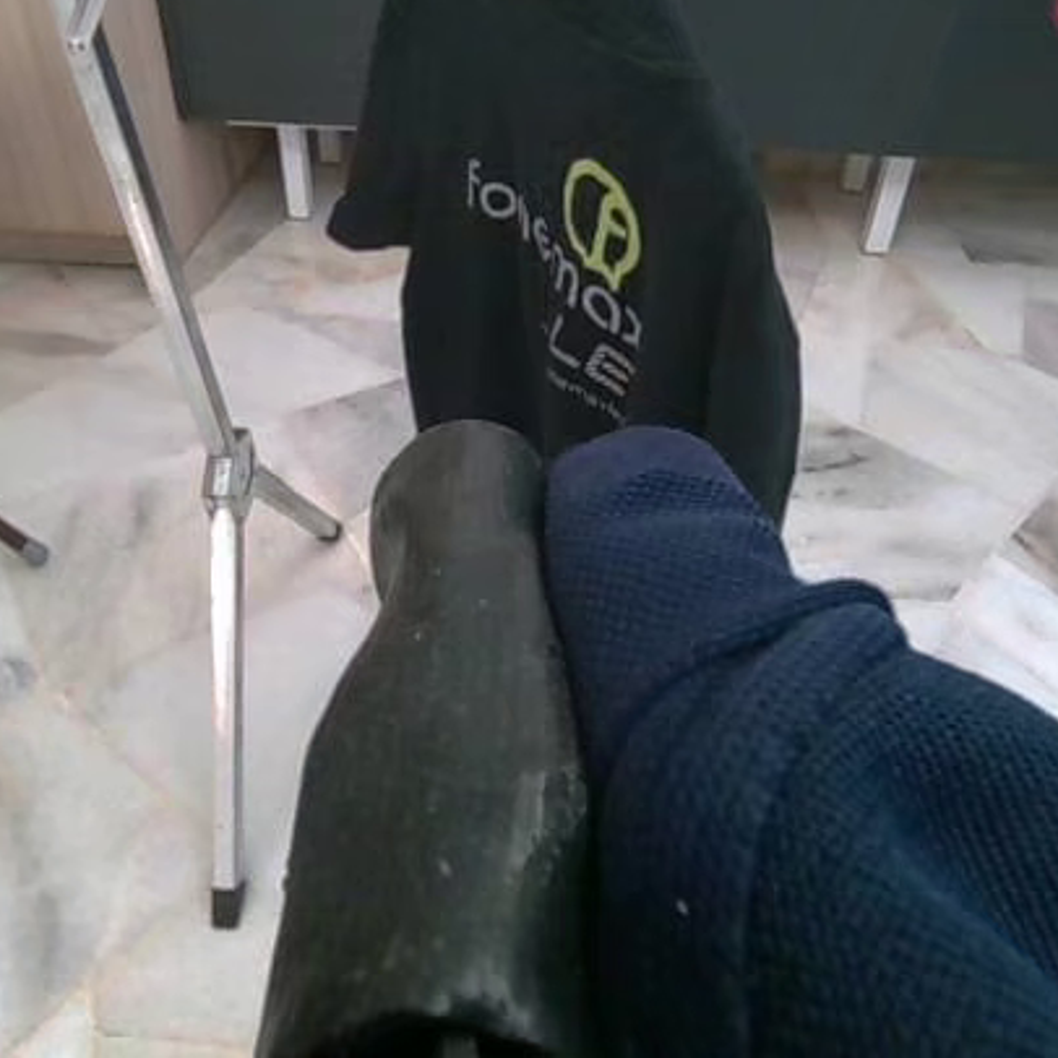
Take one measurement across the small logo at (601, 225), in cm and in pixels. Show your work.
Real size ≈ 6.3 cm
Edge pixels: (572, 165), (626, 275)
Apparent size = √((626 − 572)² + (275 − 165)²) = 123 px
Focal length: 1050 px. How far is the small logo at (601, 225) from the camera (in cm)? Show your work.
Depth = focal length × real size ÷ apparent size = 1050 × 6.3 ÷ 123 = 53.8 cm
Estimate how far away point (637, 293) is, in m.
0.516
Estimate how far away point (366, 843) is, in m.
0.092
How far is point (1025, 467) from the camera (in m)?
1.274
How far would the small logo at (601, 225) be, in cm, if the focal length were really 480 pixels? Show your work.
Depth = focal length × real size ÷ apparent size = 480 × 6.3 ÷ 123 = 24.6 cm
